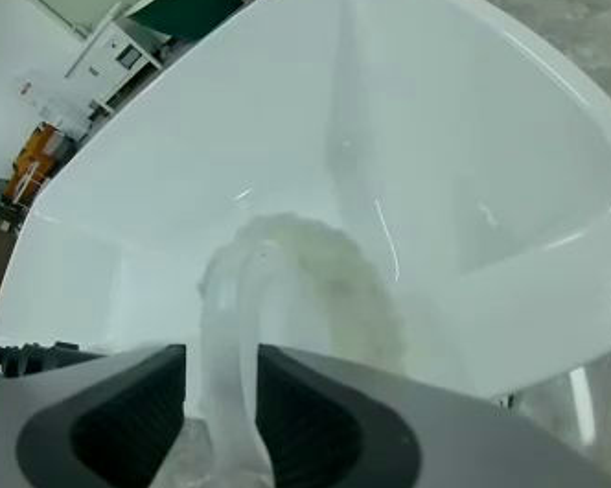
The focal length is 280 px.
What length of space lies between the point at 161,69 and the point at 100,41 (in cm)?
74.3

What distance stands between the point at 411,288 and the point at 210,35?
0.724m

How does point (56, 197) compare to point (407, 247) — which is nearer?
point (407, 247)

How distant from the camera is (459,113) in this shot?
36.6cm

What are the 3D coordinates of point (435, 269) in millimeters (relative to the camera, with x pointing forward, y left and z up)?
(596, -271, -55)

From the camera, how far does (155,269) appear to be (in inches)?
38.04

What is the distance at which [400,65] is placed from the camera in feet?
1.488

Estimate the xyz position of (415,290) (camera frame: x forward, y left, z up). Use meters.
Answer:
(0.608, -0.233, -0.097)

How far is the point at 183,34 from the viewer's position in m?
2.078

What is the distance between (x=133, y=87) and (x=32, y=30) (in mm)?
1641

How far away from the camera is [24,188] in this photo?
2.281 meters

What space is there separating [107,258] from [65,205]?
12.01 inches

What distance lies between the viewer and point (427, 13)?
1.022 ft

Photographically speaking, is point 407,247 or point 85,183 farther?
point 85,183

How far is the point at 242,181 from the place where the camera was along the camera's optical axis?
86.3 cm

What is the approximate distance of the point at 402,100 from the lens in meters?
0.505

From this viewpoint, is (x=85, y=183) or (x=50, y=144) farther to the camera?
(x=50, y=144)

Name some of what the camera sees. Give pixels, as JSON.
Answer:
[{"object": "brush", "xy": [238, 291]}]
